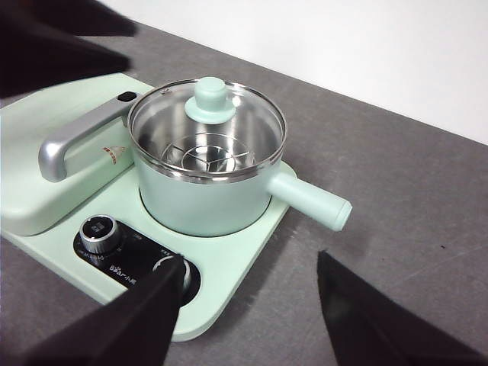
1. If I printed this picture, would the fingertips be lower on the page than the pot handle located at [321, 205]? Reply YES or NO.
YES
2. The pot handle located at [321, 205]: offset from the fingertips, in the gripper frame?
right 6.6 cm, down 6.5 cm and forward 18.7 cm
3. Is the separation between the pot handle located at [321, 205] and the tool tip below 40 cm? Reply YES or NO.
YES
